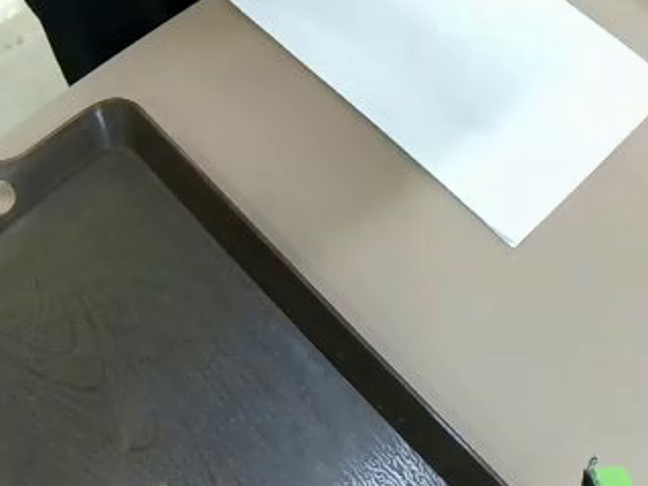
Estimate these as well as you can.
> Is the surface at (82,329) in excess of 300 mm from the lens?
Yes
> How far does the camera sit from the surface at (594,29)? I need it in mm. Roughly is fine.
It's about 564 mm away.
> I'd like to know the distance between the surface at (594,29) and the surface at (193,106). I need it in mm. Roughly is fine.
331 mm
> what depth is the surface at (193,106) at
I need it in mm. Roughly is fine.
Somewhere near 517 mm.
> distance camera the surface at (541,112)
I need it in mm. Roughly is fine.
524 mm from the camera.
